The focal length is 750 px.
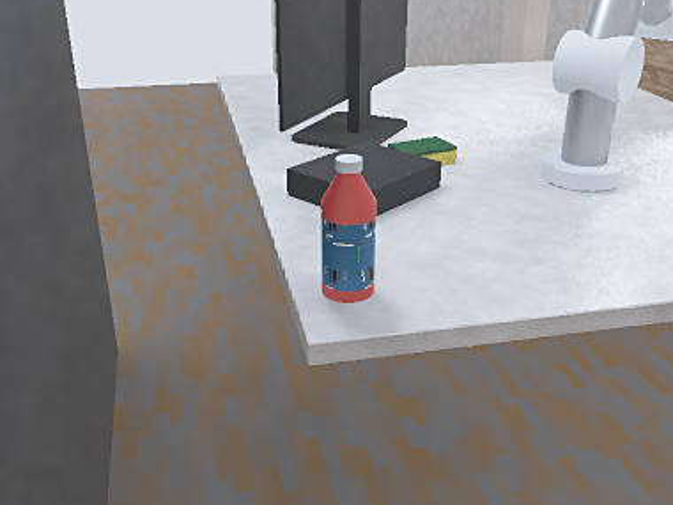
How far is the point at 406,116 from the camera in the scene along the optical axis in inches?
63.80

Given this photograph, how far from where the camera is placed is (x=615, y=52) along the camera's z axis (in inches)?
44.27

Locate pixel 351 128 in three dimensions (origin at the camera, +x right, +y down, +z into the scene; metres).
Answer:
(0.030, -0.242, 1.472)

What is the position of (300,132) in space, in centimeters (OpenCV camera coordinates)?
(-7.1, -23.7, 147.8)

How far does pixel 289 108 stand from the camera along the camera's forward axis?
4.140 ft

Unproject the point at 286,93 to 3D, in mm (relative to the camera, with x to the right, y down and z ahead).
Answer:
(-83, -262, 1241)

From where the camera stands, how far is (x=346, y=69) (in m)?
1.42

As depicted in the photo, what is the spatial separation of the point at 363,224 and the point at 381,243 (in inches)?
7.54

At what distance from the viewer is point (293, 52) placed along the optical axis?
1.24 metres

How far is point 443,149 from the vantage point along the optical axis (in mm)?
1314

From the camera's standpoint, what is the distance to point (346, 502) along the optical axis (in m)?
1.70

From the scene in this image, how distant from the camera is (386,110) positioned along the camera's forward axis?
1.66 meters

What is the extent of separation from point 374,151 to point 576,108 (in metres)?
0.33

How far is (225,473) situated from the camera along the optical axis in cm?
178.6

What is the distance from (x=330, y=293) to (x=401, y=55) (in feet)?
2.99
